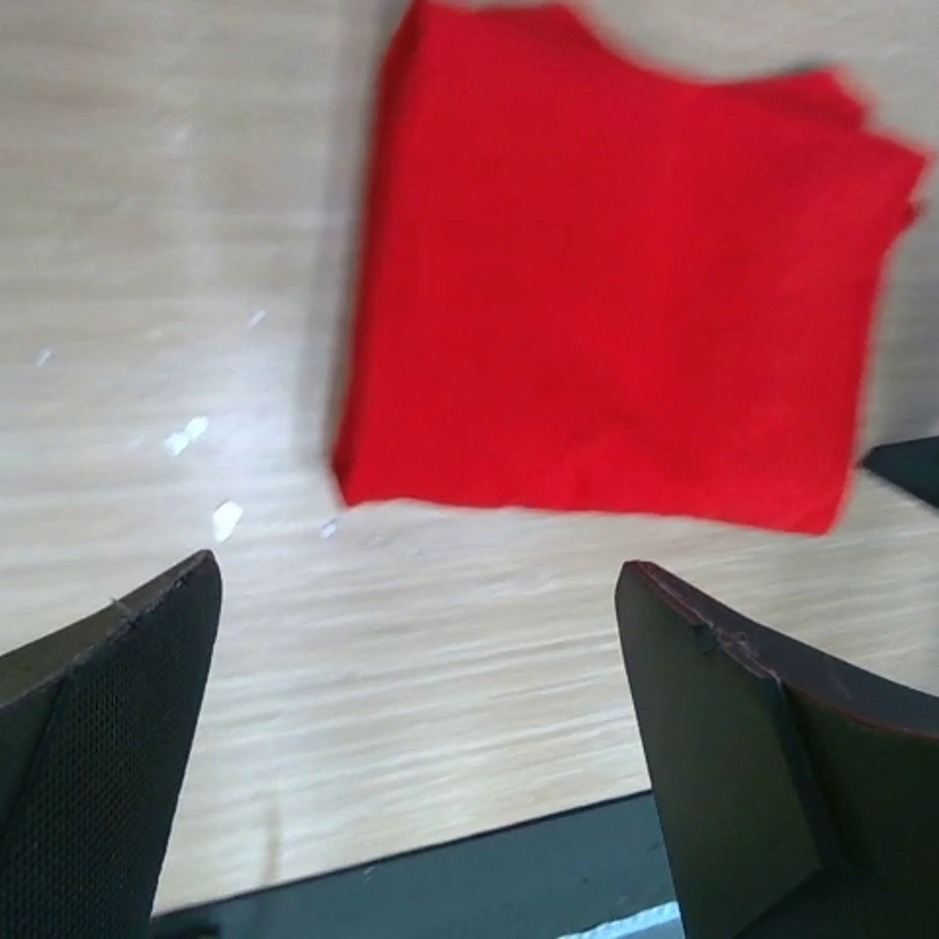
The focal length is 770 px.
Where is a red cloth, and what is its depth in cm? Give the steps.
Pixel: (625, 259)
Endpoints: (605, 509), (659, 68)
Size in pixels = √((659 − 605)² + (509 − 68)²) = 444 px
Real size ≈ 19.6 cm
Depth = focal length × real size ÷ size in pixels = 770 × 19.6 ÷ 444 = 34.0 cm
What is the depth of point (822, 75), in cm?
35.4
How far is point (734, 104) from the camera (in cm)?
33.5
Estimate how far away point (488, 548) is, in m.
0.390
